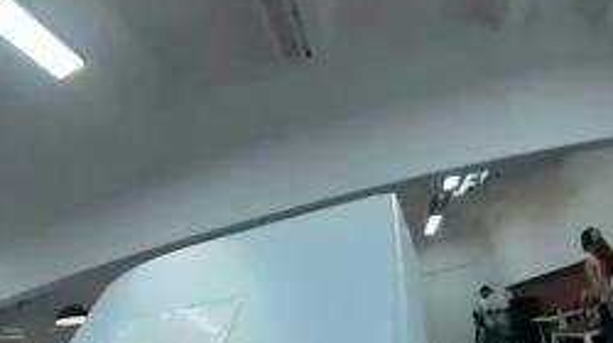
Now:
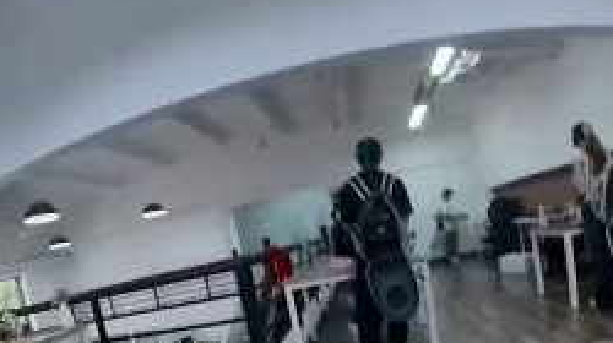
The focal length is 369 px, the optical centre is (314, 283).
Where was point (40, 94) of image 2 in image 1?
[82, 212]
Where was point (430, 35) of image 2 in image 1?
[443, 167]
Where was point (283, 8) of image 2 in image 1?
[308, 144]
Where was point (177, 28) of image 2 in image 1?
[212, 160]
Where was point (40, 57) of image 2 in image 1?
[84, 177]
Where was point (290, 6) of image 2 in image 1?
[315, 142]
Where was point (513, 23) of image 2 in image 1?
[518, 146]
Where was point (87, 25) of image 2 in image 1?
[128, 152]
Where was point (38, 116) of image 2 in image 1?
[79, 232]
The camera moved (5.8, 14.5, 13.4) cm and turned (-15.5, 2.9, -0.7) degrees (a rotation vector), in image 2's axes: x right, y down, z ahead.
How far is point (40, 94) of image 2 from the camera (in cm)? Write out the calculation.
Same point in image 1: (82, 212)
Lens distortion: too large to triangulate
Depth by eye ≈ 247.0 cm
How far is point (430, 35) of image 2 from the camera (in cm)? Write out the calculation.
Same point in image 1: (443, 167)
Lens distortion: too large to triangulate
Depth by eye ≈ 208.4 cm
